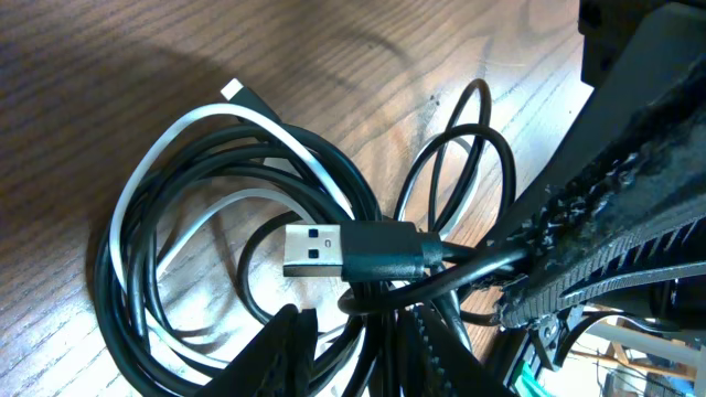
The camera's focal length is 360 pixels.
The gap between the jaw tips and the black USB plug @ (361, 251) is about 2 centimeters.
